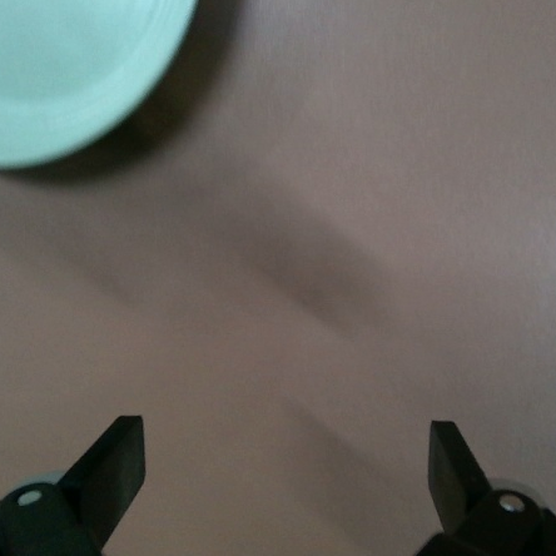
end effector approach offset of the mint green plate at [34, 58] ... 6.8 centimetres
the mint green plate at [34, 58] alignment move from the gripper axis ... 11.9 centimetres left, 14.9 centimetres up
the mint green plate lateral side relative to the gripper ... left
